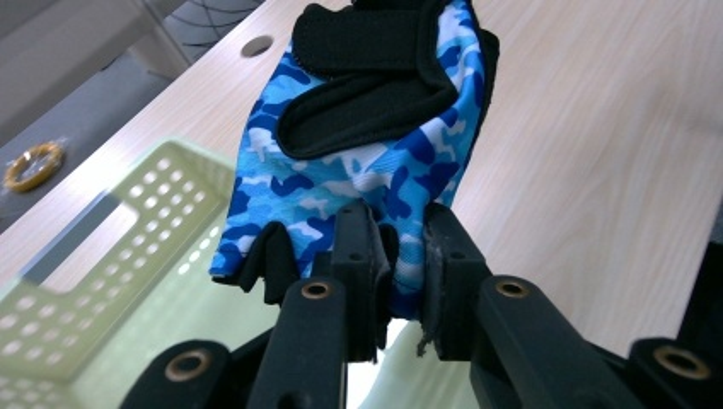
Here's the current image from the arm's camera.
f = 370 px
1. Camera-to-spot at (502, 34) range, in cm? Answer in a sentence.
The camera is separated from the spot at (502, 34) by 38.0 cm.
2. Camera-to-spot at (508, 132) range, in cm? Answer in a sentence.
The camera is separated from the spot at (508, 132) by 31.1 cm.
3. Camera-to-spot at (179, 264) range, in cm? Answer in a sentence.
The camera is separated from the spot at (179, 264) by 32.9 cm.
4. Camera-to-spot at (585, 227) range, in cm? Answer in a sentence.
The camera is separated from the spot at (585, 227) by 25.1 cm.
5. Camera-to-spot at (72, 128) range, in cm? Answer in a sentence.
The camera is separated from the spot at (72, 128) by 205.9 cm.
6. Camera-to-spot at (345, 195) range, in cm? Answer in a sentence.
The camera is separated from the spot at (345, 195) by 9.9 cm.
